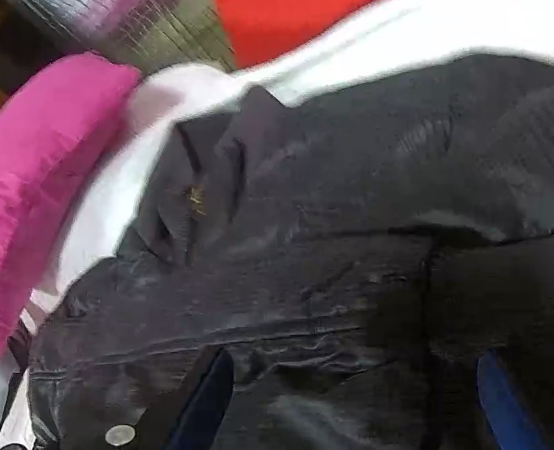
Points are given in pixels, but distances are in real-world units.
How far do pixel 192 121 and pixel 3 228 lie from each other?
0.222 metres

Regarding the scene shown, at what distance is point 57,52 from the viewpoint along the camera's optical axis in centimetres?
77.1

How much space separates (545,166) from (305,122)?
0.161m

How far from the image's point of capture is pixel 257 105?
317 mm

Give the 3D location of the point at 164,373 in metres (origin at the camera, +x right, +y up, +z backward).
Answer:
(-0.067, -0.083, -0.223)

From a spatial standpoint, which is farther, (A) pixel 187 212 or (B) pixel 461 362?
(A) pixel 187 212

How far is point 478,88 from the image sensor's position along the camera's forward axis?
0.173 metres

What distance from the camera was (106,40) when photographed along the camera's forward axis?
2.485ft

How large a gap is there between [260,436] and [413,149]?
144mm

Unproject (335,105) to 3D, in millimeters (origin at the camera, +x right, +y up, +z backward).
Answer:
(35, 74, -249)

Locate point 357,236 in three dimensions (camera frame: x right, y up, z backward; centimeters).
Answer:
(3.6, -0.5, -18.6)

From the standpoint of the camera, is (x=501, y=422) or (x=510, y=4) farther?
(x=510, y=4)

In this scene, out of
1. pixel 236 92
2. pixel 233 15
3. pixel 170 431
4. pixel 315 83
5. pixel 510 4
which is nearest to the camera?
pixel 170 431

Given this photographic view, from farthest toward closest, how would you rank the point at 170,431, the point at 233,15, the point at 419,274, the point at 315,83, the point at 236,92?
the point at 233,15
the point at 236,92
the point at 315,83
the point at 419,274
the point at 170,431

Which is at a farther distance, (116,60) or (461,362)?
(116,60)

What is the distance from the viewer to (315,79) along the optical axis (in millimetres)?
327

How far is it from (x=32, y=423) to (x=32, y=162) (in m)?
0.252

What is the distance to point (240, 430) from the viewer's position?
15.6cm

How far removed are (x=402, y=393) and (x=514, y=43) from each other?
0.223 metres

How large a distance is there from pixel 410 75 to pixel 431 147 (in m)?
0.061

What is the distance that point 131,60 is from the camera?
809mm

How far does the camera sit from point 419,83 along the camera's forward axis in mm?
205

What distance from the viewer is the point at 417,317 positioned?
0.133 metres
